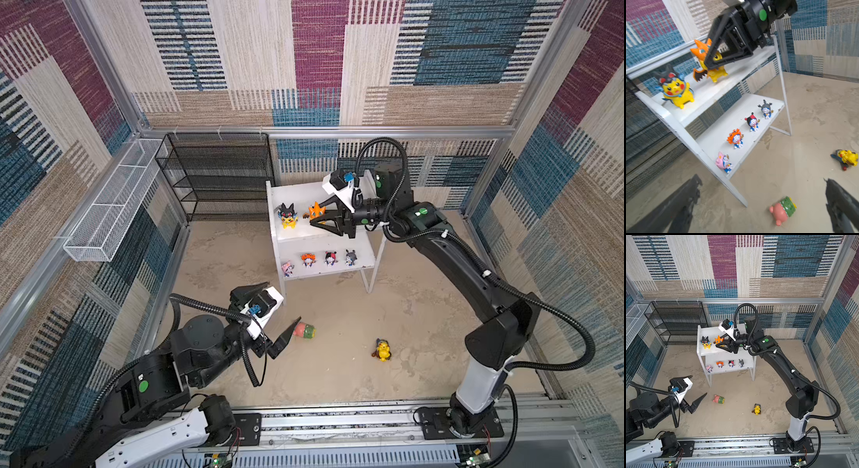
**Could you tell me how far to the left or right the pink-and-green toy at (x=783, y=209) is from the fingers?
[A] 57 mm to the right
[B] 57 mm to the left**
A

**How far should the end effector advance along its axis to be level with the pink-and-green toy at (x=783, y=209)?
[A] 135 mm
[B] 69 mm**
A

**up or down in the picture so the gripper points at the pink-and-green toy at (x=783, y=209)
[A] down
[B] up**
A

